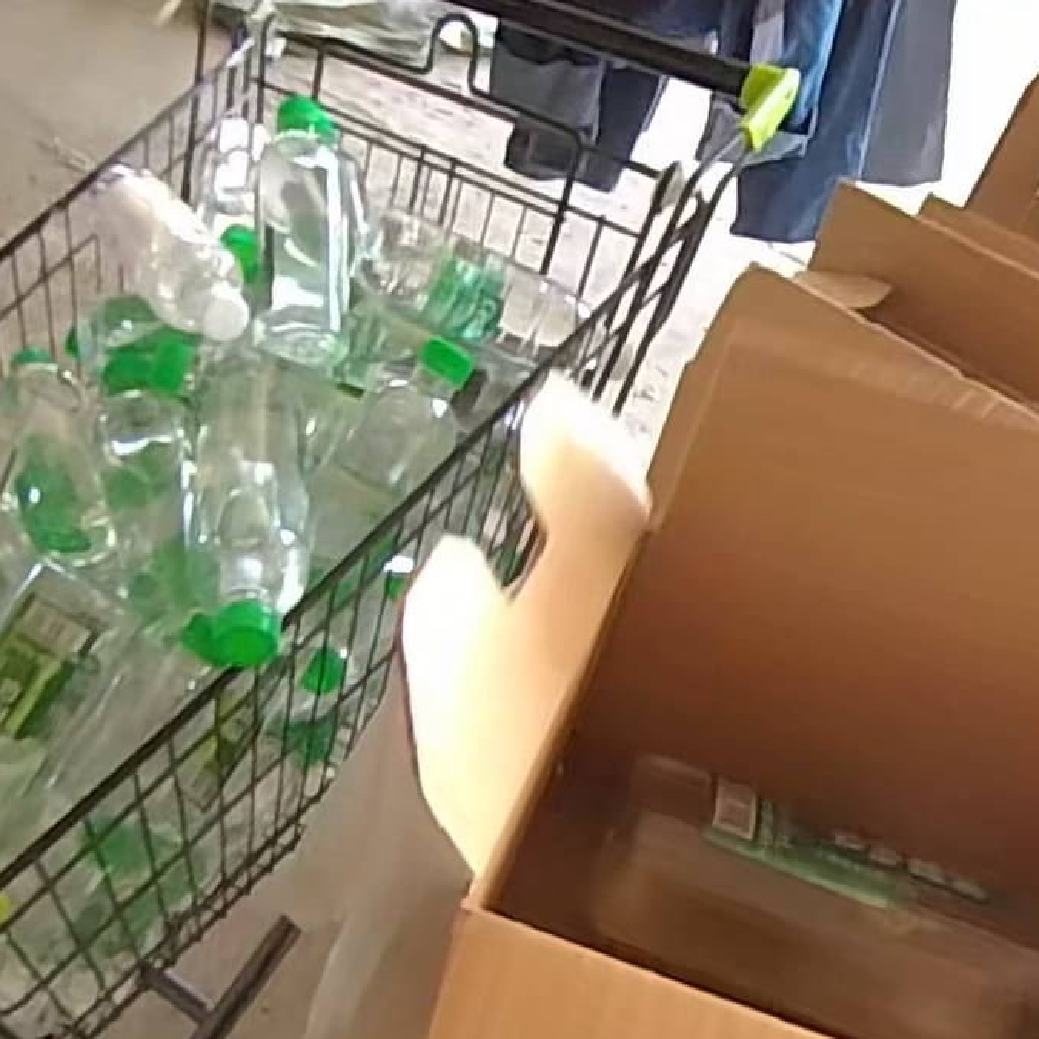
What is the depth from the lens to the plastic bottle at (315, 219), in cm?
75.2
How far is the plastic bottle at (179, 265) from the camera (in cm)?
71.1
